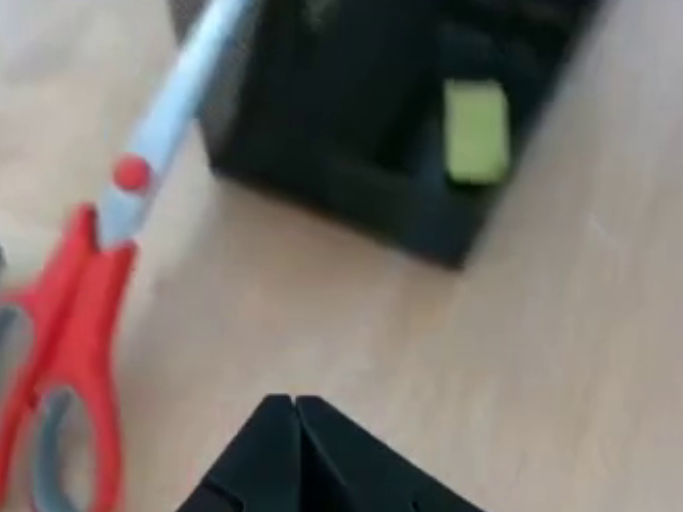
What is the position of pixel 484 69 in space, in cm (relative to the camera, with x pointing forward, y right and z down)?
(27.9, 5.3, -7.2)

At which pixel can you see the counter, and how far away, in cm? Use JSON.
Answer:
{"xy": [596, 419], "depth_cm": 20.5}

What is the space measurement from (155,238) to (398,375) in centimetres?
10.1

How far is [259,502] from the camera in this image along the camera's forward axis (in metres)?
0.068

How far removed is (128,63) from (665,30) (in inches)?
8.69

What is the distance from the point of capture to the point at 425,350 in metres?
0.217

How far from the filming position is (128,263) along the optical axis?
0.587 ft

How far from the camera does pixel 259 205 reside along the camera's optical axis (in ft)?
0.821

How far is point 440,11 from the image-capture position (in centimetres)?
28.3

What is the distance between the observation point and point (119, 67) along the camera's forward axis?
295 mm

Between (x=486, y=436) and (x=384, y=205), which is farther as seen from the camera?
(x=384, y=205)

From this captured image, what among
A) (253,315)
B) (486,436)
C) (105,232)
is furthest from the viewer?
(253,315)

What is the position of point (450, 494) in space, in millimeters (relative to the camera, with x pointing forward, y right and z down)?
(73, 11, 25)

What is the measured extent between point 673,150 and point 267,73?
148 mm

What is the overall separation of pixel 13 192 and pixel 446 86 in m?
0.176

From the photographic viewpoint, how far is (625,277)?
23.2 centimetres

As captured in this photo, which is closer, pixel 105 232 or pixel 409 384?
pixel 105 232

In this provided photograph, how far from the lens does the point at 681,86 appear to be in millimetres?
278
